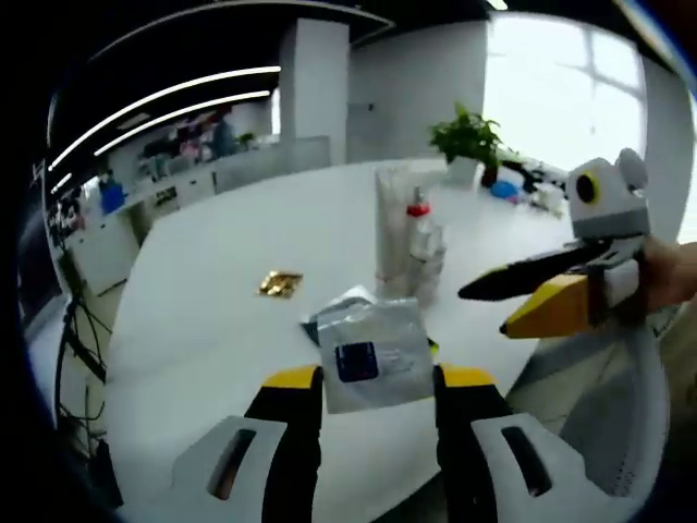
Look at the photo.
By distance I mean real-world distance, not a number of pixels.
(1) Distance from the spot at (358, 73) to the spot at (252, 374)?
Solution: 3759 millimetres
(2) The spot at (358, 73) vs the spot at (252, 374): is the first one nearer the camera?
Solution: No
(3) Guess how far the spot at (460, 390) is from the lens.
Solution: 78 millimetres
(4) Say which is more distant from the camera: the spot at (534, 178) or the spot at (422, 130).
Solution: The spot at (422, 130)
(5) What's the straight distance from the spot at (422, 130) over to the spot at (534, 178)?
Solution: 1770 millimetres
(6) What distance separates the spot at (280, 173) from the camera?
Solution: 1125 millimetres
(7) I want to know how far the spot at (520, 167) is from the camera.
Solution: 1009 millimetres
